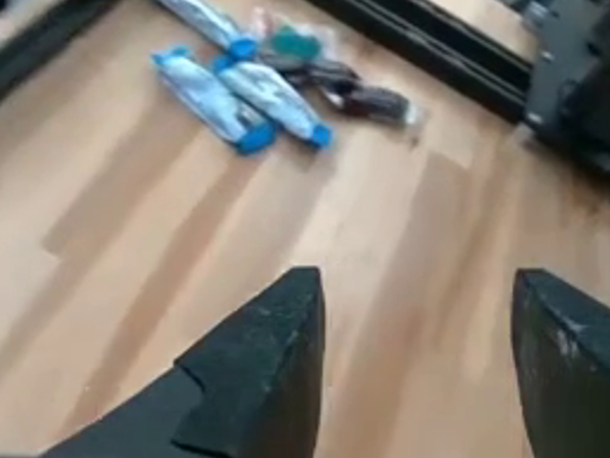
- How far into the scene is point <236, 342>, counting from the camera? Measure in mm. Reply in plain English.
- The distance from the camera to point <236, 342> is 81 mm.
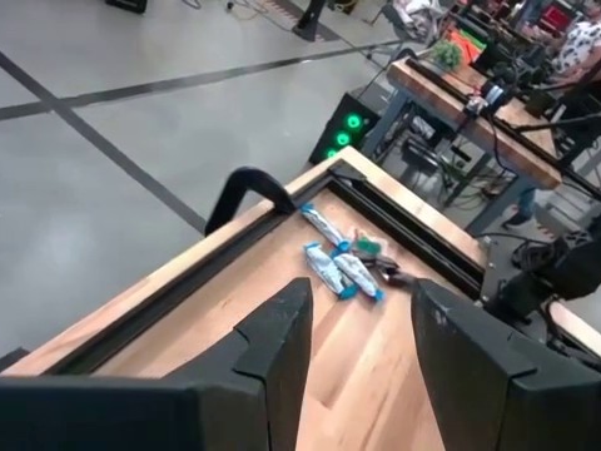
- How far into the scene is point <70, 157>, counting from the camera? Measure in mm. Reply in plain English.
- The distance from the camera to point <70, 157> is 1734 mm.
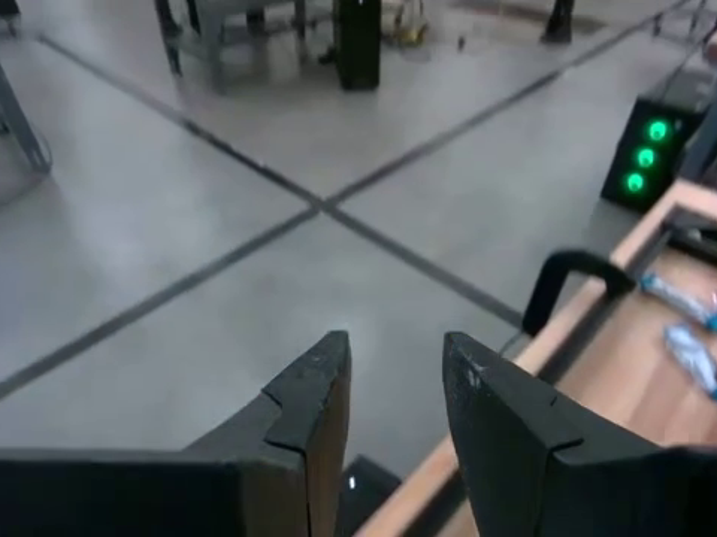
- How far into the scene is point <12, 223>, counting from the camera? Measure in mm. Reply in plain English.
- The distance from the camera to point <12, 223> is 2188 mm.
